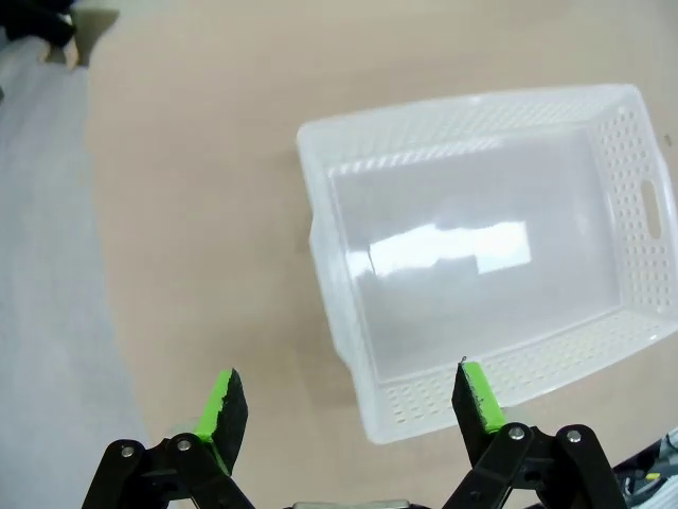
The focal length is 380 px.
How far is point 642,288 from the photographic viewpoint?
0.28m

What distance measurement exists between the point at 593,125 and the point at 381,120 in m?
0.23

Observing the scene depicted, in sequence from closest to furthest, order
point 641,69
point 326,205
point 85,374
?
1. point 326,205
2. point 641,69
3. point 85,374

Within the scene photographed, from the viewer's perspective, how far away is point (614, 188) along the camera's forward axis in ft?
0.96

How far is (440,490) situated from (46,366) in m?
0.76

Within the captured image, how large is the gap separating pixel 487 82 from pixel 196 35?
0.27 m

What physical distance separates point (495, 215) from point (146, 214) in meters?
0.30

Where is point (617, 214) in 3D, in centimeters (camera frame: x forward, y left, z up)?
(29.7, -26.6, 4.3)

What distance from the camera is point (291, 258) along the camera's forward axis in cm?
30.6

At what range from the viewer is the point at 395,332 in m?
0.31

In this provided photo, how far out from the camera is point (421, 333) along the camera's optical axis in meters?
0.31

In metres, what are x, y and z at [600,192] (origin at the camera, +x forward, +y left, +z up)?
(0.303, -0.249, 0.064)

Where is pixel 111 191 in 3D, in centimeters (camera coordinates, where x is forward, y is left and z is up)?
(30.5, 20.7, 6.3)

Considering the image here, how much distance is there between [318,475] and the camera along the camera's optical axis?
1.015 feet

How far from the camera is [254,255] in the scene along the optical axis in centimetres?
30.6

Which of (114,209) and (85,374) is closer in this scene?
(114,209)

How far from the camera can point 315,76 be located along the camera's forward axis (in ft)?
0.99

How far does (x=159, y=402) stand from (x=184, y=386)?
0.03 m

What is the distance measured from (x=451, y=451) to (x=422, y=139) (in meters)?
0.27

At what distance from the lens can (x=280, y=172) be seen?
0.999 ft

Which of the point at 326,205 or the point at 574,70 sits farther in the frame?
the point at 574,70

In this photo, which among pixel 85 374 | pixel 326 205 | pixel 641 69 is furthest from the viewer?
pixel 85 374
